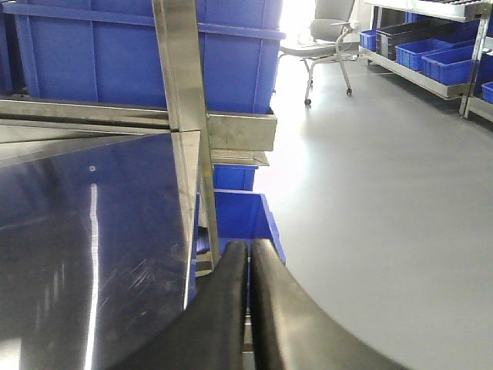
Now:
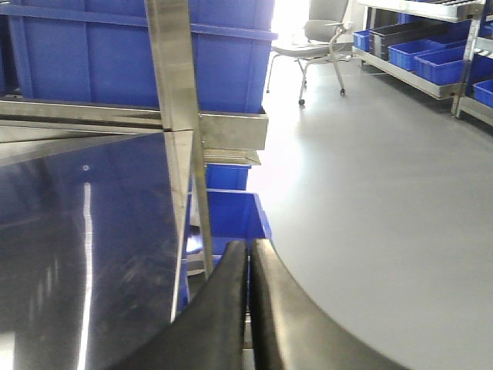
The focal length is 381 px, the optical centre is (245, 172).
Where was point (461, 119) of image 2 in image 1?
[469, 120]
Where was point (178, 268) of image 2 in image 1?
[188, 273]
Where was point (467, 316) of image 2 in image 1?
[475, 319]
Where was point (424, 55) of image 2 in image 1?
[432, 54]
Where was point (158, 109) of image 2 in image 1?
[165, 109]
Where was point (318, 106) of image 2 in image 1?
[324, 106]
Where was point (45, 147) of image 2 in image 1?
[51, 147]
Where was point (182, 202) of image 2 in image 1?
[191, 204]
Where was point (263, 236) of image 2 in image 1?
[269, 237]
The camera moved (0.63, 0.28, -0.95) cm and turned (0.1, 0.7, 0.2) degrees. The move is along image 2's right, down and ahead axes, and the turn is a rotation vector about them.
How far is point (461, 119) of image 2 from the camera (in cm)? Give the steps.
Match in image 1: (469, 120)
Lens distortion: small
Corrected for the turn = (469, 120) rotated by (-0.1, -0.7, -0.2) degrees = (463, 120)
Parallax in x = 463 - 461 = 2 px, too small to triangulate
Depth by eye ~ 288.4 cm
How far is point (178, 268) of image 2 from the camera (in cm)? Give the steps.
Match in image 1: (188, 273)
Lens distortion: small
Corrected for the turn = (188, 273) rotated by (-0.1, -0.7, -0.2) degrees = (184, 274)
Parallax in x = 184 - 178 = 6 px, too small to triangulate
Depth by eye ~ 35.2 cm
